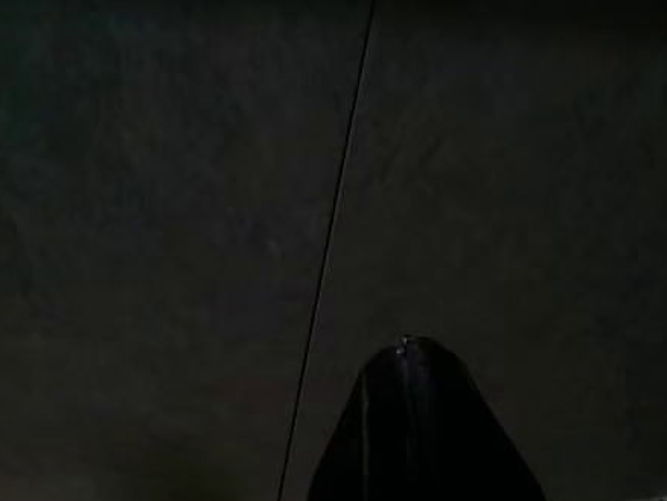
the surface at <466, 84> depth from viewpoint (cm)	27.9
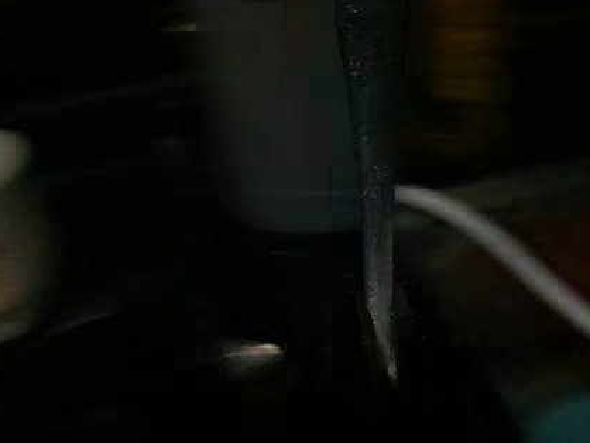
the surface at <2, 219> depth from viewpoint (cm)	27.1
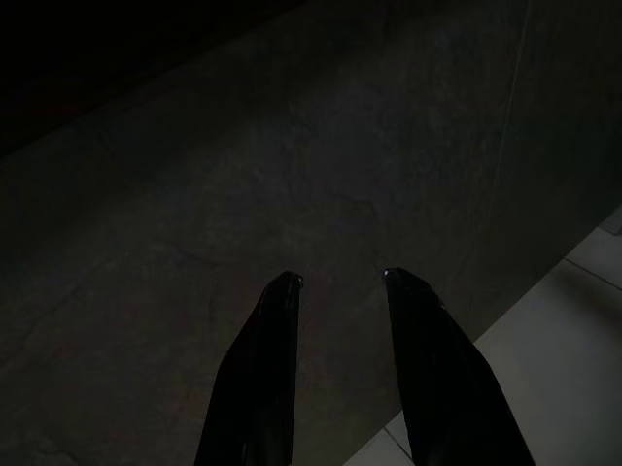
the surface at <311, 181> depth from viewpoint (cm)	24.9
